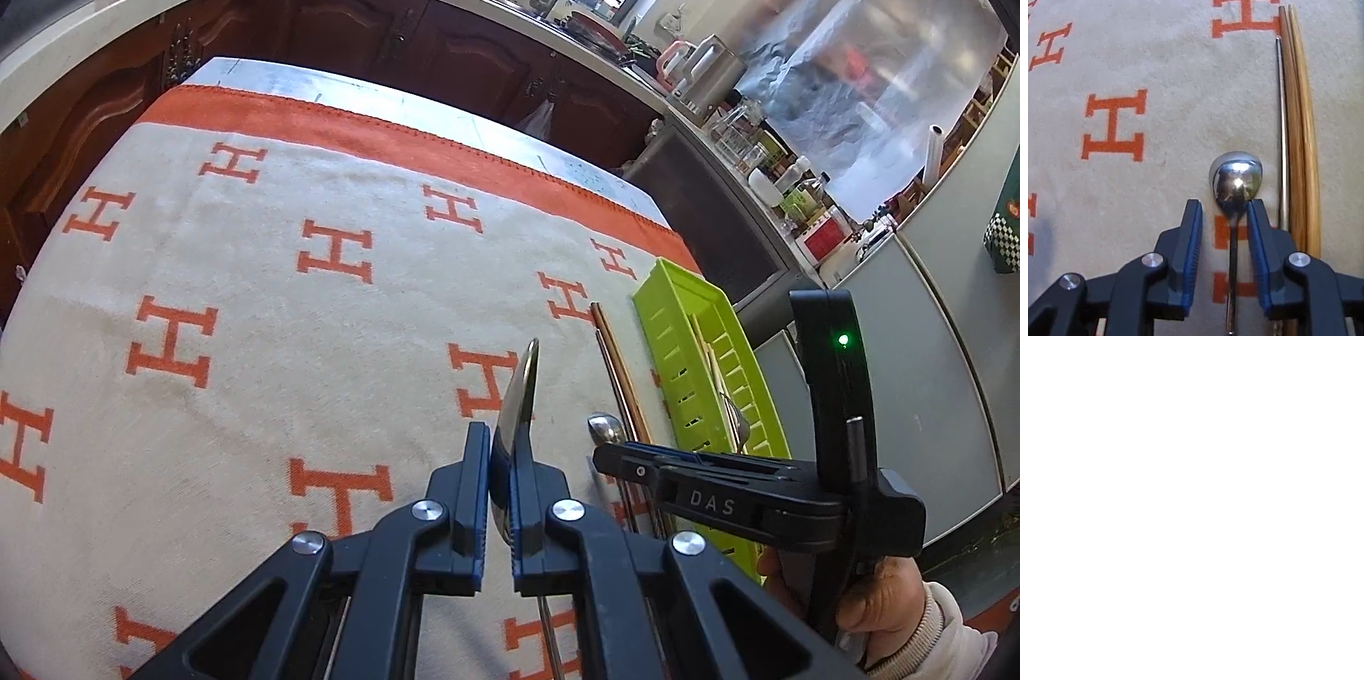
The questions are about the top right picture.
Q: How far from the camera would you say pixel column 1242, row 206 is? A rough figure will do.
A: 0.13 meters
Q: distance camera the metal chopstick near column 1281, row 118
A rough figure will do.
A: 0.13 meters
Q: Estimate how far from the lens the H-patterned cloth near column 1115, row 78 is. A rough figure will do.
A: 0.17 meters
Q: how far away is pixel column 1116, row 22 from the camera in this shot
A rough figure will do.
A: 0.18 meters
